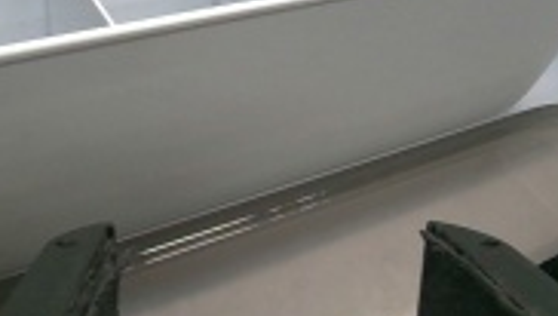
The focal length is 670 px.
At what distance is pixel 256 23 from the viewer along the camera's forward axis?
14.8 cm

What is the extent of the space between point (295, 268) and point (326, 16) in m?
0.074

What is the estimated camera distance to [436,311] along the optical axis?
97 millimetres

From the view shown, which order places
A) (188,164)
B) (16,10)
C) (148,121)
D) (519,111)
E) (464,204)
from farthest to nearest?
(519,111), (464,204), (16,10), (188,164), (148,121)

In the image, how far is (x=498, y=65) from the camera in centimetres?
23.3

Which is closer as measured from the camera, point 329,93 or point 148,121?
point 148,121

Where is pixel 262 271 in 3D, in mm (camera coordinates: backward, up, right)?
(-193, -33, -5)

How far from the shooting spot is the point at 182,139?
16.5 cm

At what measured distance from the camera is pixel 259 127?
18.0 cm

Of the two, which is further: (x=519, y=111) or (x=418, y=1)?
(x=519, y=111)

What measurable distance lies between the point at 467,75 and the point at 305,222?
0.231 ft

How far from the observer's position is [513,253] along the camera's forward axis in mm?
93

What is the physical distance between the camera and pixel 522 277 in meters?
0.086

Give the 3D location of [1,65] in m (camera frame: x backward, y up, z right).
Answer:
(-0.118, 0.017, -0.050)

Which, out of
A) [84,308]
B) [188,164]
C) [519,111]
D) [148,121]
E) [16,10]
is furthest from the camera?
[519,111]

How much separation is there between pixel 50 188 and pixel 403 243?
113 millimetres

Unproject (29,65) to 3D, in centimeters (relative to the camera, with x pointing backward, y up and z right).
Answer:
(-12.1, 1.7, -4.6)

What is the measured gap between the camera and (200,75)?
0.494 feet

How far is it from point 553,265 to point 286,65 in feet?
0.354

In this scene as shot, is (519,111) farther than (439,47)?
Yes

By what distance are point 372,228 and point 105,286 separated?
0.139m

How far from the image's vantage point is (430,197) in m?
0.231

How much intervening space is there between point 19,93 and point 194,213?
0.079m
